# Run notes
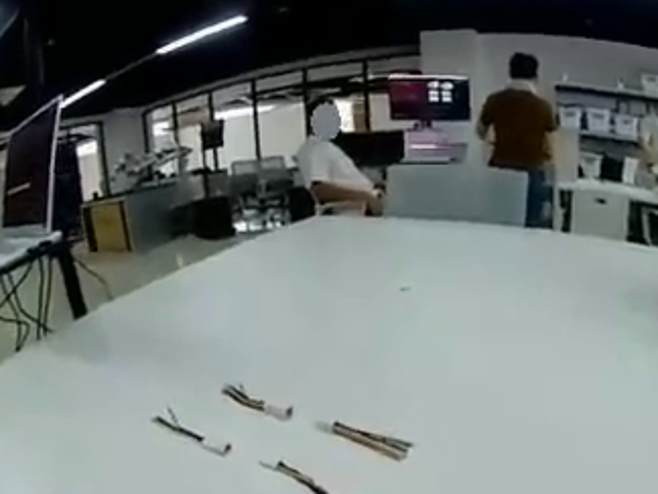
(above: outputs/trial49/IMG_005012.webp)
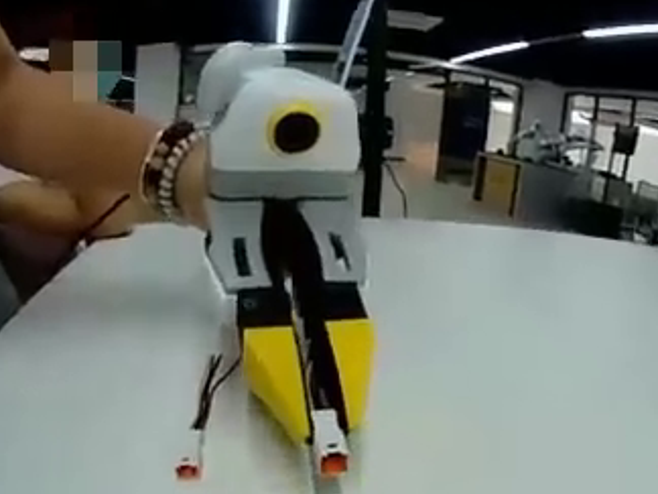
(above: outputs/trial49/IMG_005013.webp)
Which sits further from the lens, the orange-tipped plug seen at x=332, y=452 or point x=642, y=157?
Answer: point x=642, y=157
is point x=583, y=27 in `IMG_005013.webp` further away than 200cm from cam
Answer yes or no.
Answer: Yes.
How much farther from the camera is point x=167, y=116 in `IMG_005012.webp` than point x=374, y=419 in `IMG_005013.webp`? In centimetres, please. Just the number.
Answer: 620
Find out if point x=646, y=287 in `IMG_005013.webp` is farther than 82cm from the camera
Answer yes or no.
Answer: No.
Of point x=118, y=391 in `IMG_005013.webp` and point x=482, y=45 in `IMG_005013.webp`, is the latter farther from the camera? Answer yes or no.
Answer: Yes.
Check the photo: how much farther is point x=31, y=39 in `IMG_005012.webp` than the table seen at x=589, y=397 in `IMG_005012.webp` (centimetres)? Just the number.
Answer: 33
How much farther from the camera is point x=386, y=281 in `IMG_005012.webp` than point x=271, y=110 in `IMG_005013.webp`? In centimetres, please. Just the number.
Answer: 51
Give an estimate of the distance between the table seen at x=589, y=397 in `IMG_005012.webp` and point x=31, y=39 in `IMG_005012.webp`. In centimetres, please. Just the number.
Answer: 111
